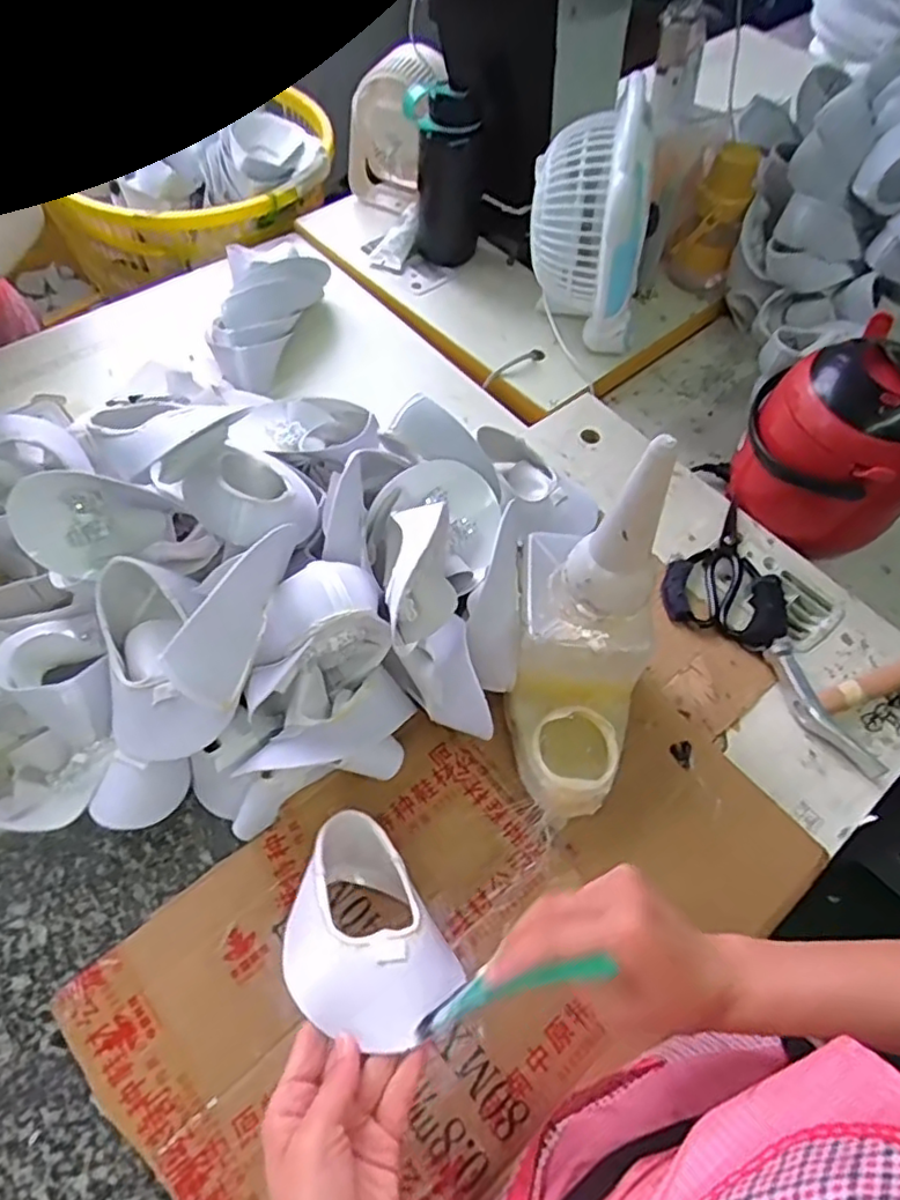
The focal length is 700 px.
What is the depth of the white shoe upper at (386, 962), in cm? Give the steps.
Opposite edges: (311, 854), (419, 1044)
Real size ≈ 14.9 cm
Size in pixels = √((419 − 311)² + (1044 − 854)²) = 219 px
Distance = focal length × real size ÷ size in pixels = 700 × 14.9 ÷ 219 = 47.6 cm
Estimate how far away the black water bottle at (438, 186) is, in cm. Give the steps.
Opposite edges: (439, 81), (454, 267)
Real size ≈ 25.1 cm
Size in pixels = √((454 − 439)² + (267 − 81)²) = 187 px
Distance = focal length × real size ÷ size in pixels = 700 × 25.1 ÷ 187 = 94.0 cm
